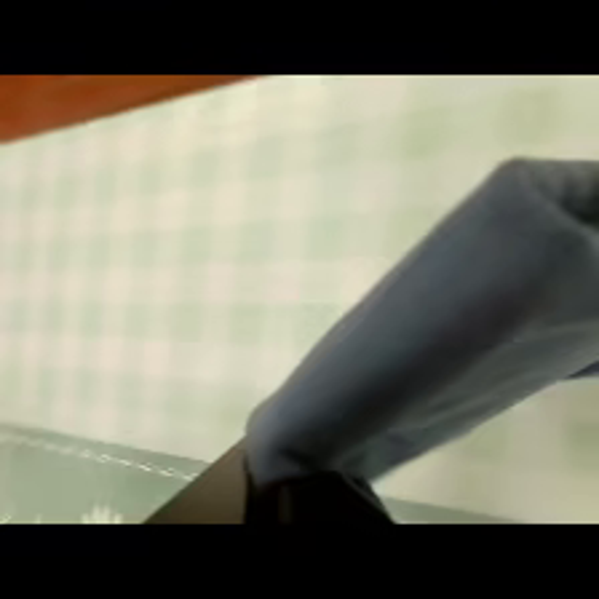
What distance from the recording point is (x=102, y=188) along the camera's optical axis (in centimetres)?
72.5

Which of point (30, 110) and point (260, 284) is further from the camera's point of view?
point (30, 110)

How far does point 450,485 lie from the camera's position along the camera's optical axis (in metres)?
0.472

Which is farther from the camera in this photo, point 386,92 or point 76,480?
point 76,480

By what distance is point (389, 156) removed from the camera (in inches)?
19.95

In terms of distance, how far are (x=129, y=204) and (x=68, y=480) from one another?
0.338 meters

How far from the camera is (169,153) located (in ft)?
2.170

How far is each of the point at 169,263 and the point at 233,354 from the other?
0.131 meters

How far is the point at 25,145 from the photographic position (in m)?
0.824

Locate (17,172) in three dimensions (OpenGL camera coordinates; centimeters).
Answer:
(-32.9, 21.8, -83.3)

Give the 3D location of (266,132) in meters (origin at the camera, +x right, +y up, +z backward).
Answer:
(0.006, 0.191, -0.585)

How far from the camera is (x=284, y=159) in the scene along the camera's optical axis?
0.570 meters

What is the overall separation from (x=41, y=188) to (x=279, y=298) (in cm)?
41.2

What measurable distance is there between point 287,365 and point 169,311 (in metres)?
0.161

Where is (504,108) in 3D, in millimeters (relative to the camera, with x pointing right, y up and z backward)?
(179, 165, -453)

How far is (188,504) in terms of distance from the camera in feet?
0.463

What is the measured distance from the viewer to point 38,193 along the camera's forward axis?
80.3 centimetres

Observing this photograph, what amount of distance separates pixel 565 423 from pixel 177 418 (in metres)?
0.368

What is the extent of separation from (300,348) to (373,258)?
0.105 metres

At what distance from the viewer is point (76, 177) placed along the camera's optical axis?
2.487ft
